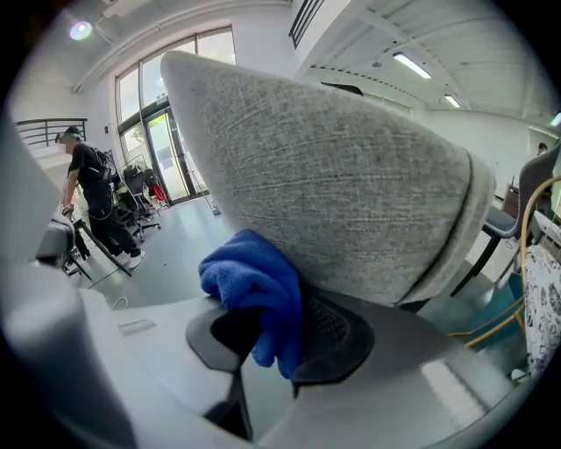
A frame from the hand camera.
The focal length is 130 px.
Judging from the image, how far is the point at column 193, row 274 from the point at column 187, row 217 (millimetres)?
1540 millimetres

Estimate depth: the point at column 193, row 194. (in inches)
116.4 inches

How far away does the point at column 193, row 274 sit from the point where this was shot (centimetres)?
87.5 centimetres

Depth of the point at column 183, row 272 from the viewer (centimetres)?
89.6 centimetres

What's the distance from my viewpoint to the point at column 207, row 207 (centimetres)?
222.1 centimetres

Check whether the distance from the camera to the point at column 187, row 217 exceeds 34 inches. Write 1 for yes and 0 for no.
1

